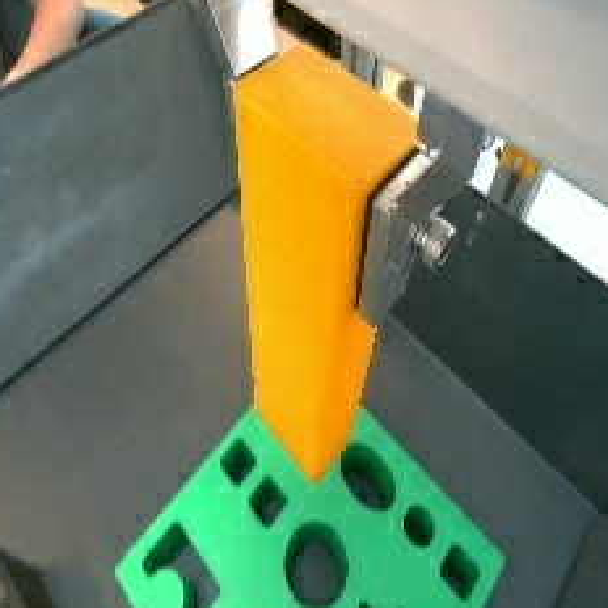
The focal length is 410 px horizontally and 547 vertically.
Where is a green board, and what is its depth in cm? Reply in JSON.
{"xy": [252, 559], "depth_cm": 33.6}
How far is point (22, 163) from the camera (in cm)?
47.2
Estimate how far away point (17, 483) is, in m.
0.418
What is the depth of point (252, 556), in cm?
33.7
